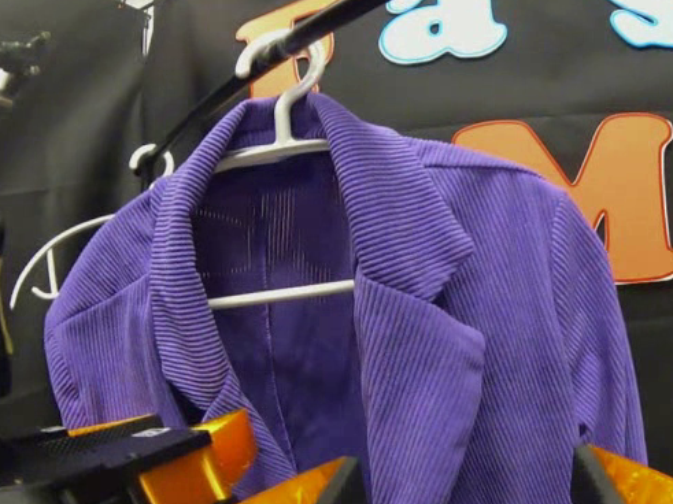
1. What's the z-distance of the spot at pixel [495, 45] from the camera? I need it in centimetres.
66.9 centimetres
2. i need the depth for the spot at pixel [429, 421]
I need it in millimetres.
230 millimetres
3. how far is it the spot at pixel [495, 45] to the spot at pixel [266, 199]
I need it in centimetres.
61.5 centimetres
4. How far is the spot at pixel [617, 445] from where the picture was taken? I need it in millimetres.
250 millimetres
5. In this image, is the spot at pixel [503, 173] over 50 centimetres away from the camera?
no
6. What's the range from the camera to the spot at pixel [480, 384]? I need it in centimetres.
23.5 centimetres
